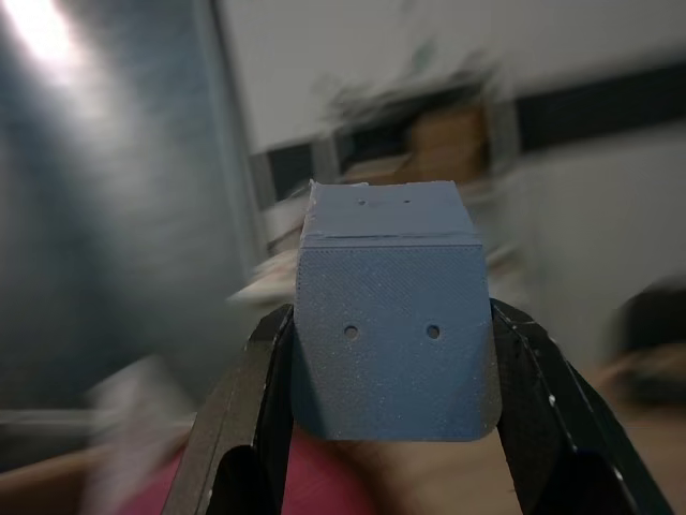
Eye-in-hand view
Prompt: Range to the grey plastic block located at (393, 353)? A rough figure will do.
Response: About 10cm.

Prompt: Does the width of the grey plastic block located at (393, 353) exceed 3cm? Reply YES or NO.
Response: YES

